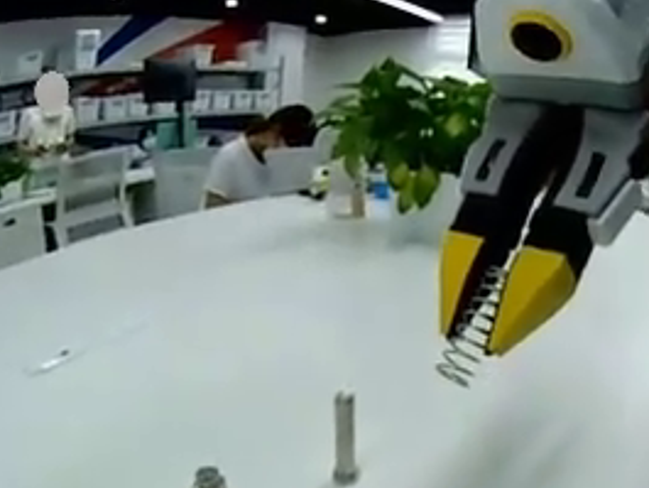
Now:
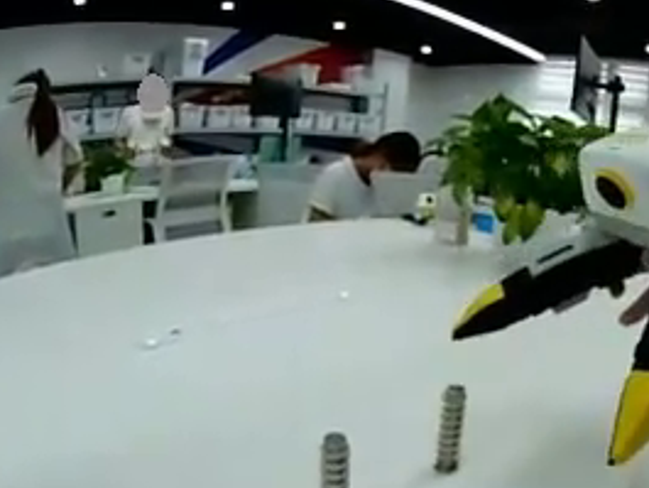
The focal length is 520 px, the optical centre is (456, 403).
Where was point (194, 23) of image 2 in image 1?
[86, 14]
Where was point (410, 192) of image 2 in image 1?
[305, 167]
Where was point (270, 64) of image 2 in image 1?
[163, 49]
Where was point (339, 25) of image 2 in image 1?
[231, 3]
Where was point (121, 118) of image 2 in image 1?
[19, 121]
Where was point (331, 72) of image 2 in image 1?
[226, 50]
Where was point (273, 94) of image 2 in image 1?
[166, 79]
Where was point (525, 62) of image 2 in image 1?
[421, 24]
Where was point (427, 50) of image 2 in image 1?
[322, 19]
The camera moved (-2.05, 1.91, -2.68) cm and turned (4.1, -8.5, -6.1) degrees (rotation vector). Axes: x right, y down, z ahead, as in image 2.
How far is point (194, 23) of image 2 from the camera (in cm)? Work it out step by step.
In image 1: (86, 14)
Lens distortion: too large to triangulate
Depth by eye ≈ 401.4 cm
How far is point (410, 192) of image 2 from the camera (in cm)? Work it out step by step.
In image 1: (305, 167)
Lens distortion: too large to triangulate
Depth by eye ≈ 166.6 cm
